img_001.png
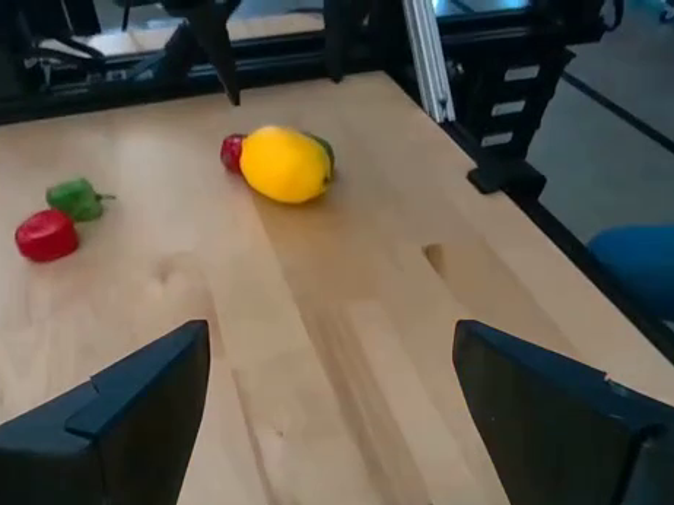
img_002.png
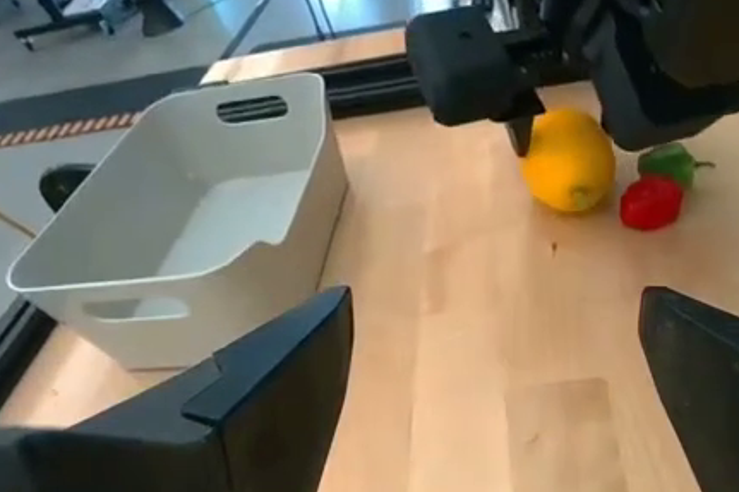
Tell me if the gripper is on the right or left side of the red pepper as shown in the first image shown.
Right
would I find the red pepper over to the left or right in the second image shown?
Right
